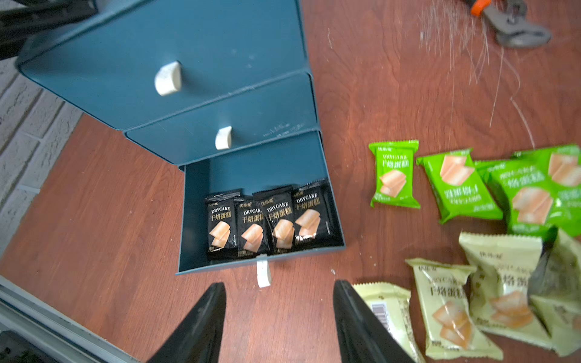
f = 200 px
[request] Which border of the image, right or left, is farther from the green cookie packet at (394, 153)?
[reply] left
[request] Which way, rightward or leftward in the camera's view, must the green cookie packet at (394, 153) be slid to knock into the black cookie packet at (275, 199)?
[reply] leftward
